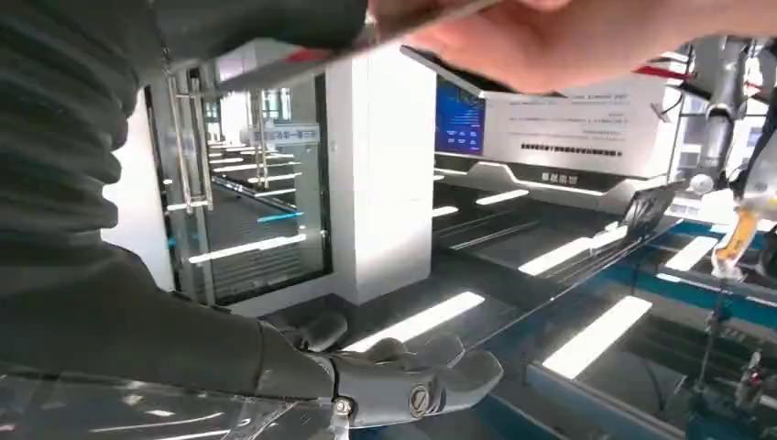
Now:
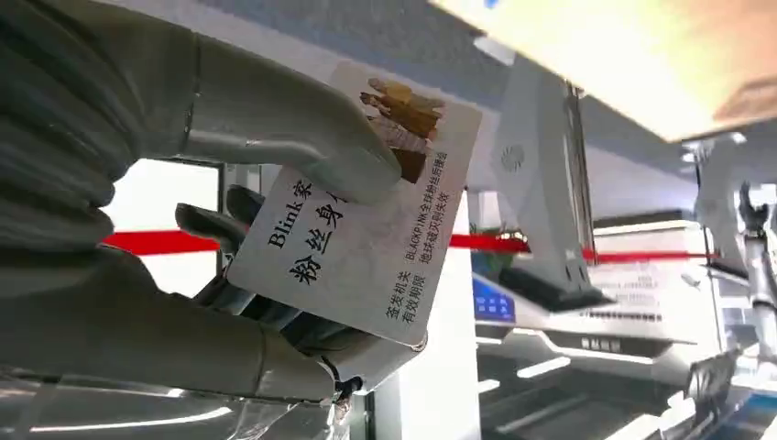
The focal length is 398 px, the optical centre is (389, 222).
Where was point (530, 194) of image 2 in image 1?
out of view
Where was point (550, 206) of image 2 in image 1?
out of view
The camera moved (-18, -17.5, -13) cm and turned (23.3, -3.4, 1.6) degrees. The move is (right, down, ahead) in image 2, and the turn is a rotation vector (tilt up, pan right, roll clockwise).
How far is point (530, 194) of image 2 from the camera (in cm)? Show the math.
In image 1: out of view, so can't triangulate
Depth by eye: about 134.2 cm
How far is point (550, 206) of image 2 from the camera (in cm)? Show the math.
In image 1: out of view, so can't triangulate
Depth by eye: about 131.4 cm
